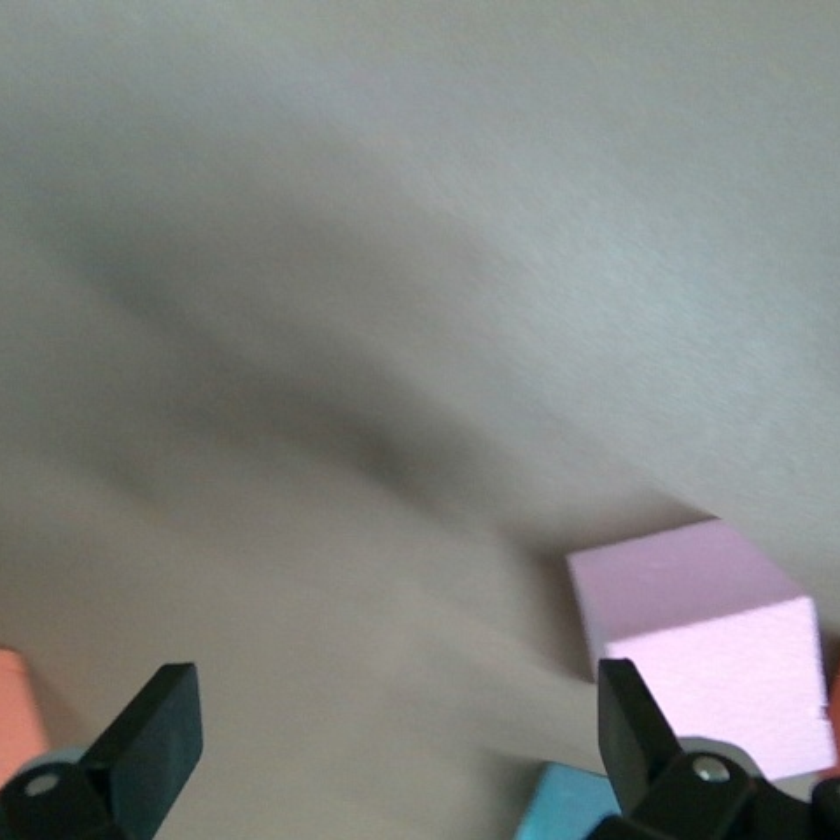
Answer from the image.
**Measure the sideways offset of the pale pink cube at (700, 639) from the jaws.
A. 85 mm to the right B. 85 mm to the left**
A. 85 mm to the right

